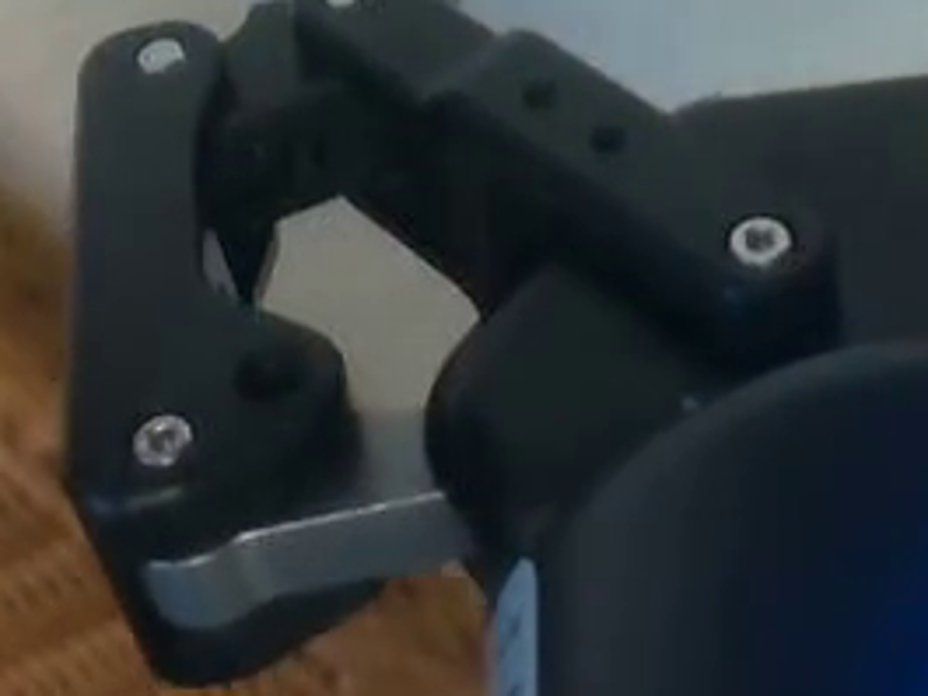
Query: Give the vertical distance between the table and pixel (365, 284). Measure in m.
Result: 0.000 m
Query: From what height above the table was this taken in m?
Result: 0.290 m
